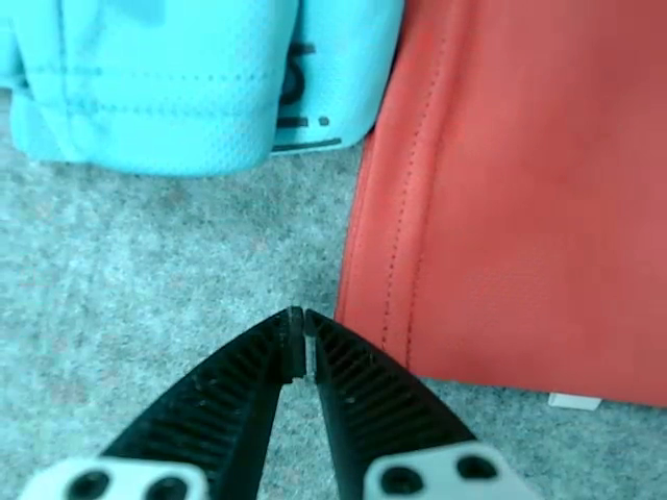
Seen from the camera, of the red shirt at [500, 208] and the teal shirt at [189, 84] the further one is the red shirt.
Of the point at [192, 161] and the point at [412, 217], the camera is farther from the point at [412, 217].
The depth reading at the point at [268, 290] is 13 cm.
